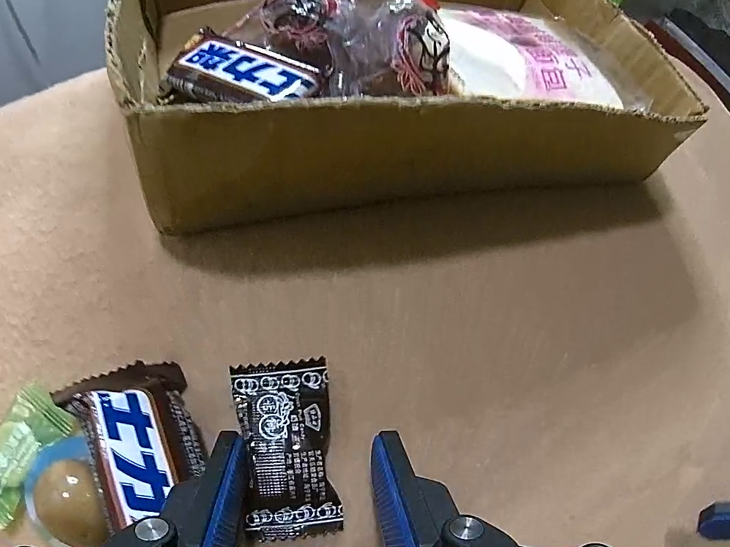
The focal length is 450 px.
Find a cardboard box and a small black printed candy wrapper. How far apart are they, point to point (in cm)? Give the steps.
Cardboard box: at (213, 167), depth ≈ 11.6 cm
Small black printed candy wrapper: at (282, 401), depth ≈ 12.4 cm
Difference across the image ≈ 6.7 cm
Depth difference = 12.4 − 11.6 = 0.8 cm
Straight-line distance = √(difference across the image² + depth difference²) = √(6.7² + 0.8²) = 6.7 cm
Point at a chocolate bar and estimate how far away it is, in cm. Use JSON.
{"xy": [217, 68], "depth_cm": 14.6}
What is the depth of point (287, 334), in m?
0.142
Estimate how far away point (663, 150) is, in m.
0.151
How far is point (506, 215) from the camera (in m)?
0.170
